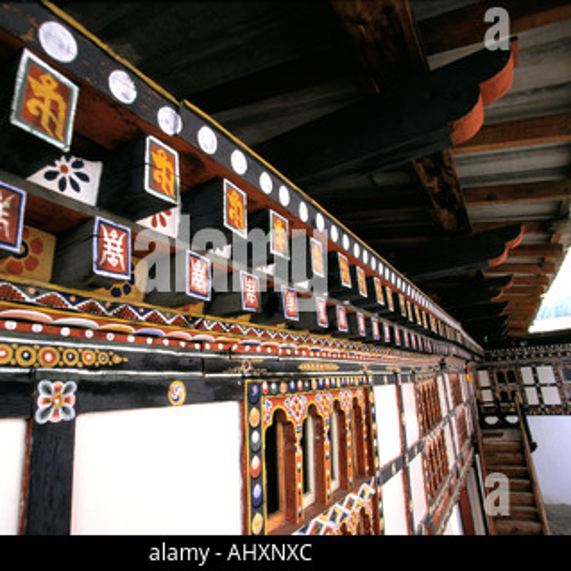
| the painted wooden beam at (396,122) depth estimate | 176 centimetres |
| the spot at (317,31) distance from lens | 155 centimetres |
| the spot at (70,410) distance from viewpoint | 135 centimetres |
